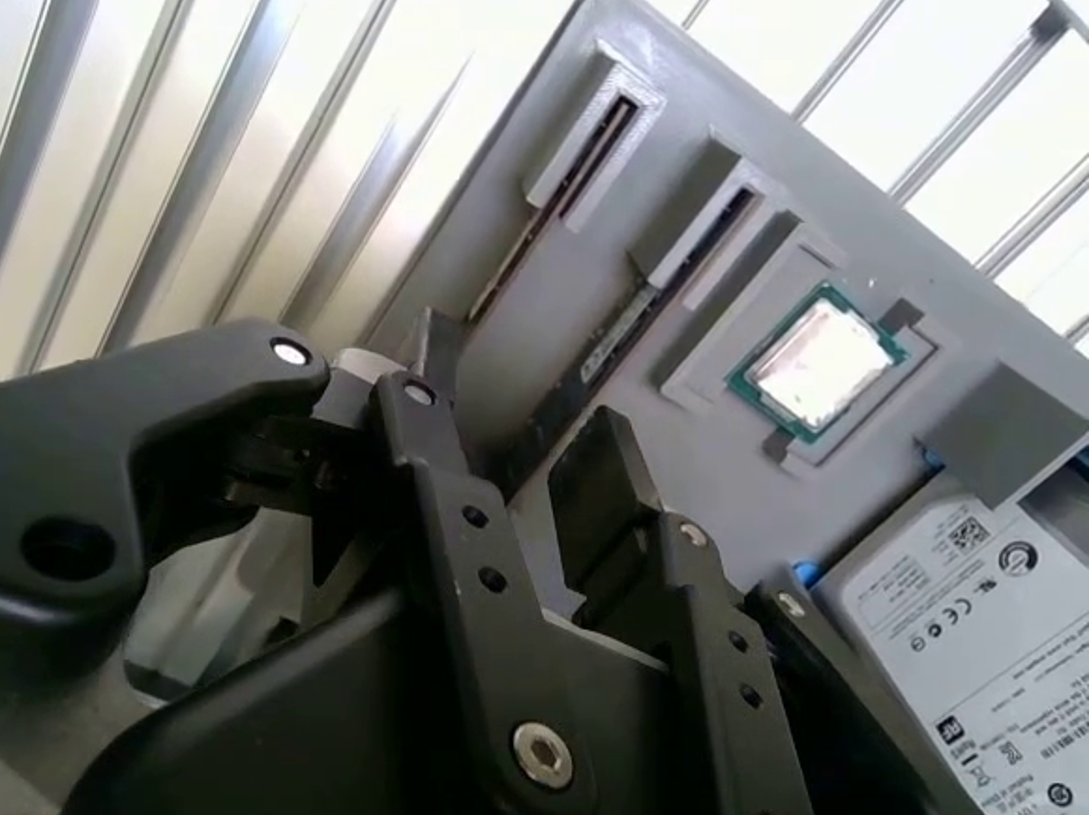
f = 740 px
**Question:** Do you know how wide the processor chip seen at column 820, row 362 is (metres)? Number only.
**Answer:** 0.036

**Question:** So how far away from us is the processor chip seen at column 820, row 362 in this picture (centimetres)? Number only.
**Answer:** 20.5

